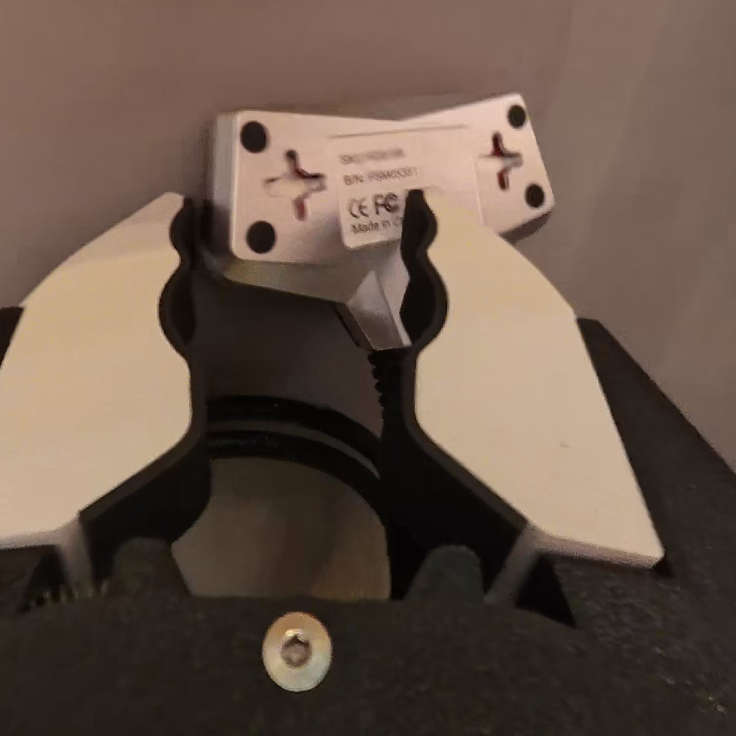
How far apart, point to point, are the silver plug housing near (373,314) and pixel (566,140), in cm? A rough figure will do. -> 10
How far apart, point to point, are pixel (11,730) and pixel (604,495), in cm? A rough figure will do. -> 6
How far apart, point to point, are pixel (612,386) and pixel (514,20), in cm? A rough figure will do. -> 13
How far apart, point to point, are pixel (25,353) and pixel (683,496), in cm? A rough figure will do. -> 8
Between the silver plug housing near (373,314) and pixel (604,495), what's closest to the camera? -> pixel (604,495)
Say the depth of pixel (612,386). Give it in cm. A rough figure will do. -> 9
